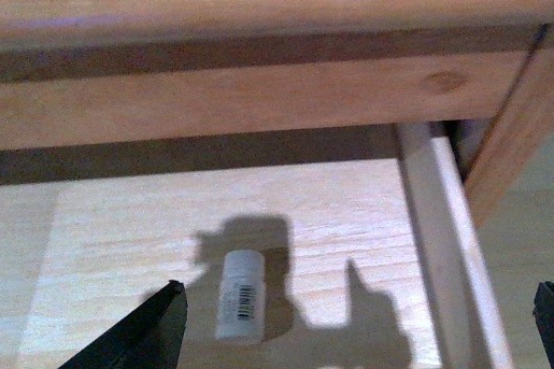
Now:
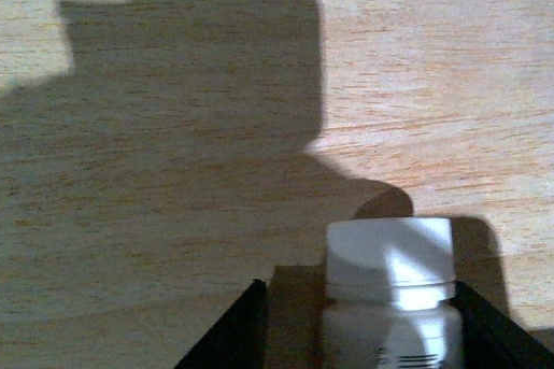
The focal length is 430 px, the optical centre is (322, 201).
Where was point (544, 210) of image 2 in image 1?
[310, 260]
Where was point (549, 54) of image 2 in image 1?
[314, 207]
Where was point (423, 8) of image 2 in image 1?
[269, 194]
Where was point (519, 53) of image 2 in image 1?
[302, 207]
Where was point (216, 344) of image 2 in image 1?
on the gripper
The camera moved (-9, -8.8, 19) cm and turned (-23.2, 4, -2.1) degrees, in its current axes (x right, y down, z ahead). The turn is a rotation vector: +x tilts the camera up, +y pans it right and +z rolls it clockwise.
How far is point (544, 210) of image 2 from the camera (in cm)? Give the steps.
In image 1: (310, 260)
Lens distortion: small
Without the rotation = (310, 260) rotated by (23.2, -4, 2.1) degrees = (280, 81)
Disparity in x = 280 - 544 = -264 px
Pixels from centre = 280 - 322 = -42 px
Depth = (focal length * move right - pixels from centre * move ahead) / disparity = (430 * (-9) - (-42) * 19) / (-264) = (-3870 - (-798)) / (-264) = -3072 / (-264) = 11.6 cm
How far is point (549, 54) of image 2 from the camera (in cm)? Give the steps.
In image 1: (314, 207)
Lens distortion: small
Without the rotation = (314, 207) rotated by (23.2, -4, 2.1) degrees = (285, 22)
Disparity in x = 285 - 549 = -264 px
Pixels from centre = 285 - 322 = -37 px
Depth = (focal length * move right - pixels from centre * move ahead) / disparity = (430 * (-9) - (-37) * 19) / (-264) = (-3870 - (-703)) / (-264) = -3167 / (-264) = 12.0 cm
